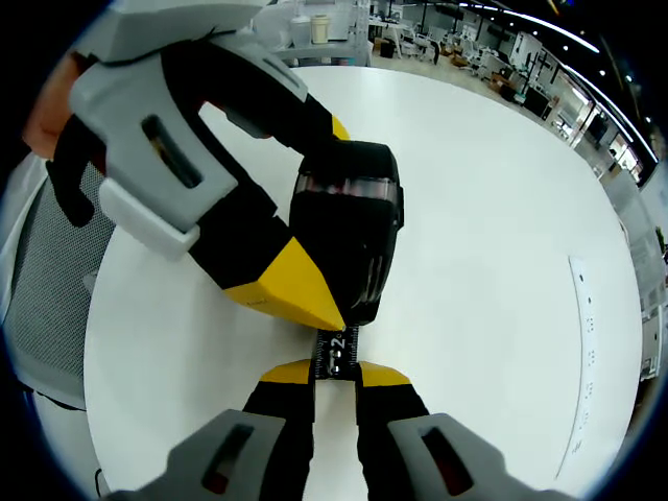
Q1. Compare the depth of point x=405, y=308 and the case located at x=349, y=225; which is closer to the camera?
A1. case located at x=349, y=225

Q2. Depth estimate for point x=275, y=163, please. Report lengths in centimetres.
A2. 19.9

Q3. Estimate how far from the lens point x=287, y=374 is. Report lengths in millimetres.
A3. 86

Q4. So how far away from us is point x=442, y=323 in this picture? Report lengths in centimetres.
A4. 13.5

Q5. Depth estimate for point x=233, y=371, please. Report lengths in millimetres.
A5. 120

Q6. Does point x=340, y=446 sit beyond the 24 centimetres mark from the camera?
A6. No.

